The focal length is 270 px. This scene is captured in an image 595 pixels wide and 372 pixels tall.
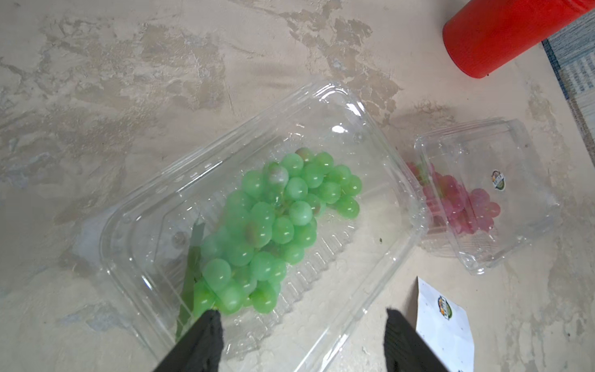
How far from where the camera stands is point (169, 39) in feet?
0.833

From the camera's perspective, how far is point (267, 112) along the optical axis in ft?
0.896

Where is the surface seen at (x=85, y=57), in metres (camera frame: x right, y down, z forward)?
(-0.175, -0.100, 0.224)

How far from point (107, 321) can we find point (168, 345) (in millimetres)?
54

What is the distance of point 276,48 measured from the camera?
0.972 ft

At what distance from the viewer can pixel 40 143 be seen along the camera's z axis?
0.660 feet

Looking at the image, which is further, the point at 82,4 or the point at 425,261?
the point at 425,261

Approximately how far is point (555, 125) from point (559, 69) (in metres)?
0.215

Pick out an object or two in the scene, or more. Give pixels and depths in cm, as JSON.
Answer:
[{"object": "white sticker sheet", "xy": [444, 326], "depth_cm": 28.9}, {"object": "red pencil cup", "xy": [512, 18], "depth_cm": 33.6}]

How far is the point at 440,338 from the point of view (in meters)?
0.284

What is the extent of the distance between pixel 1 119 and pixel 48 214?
0.073 m

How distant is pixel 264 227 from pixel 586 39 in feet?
2.609

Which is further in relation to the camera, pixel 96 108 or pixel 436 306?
pixel 436 306

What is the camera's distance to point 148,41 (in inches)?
9.70

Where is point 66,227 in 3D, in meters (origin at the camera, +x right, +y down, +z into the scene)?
(-0.160, 0.027, 0.196)

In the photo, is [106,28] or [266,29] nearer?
[106,28]

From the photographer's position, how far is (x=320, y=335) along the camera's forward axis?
0.242m

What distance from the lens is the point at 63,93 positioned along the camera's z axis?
21.3 cm
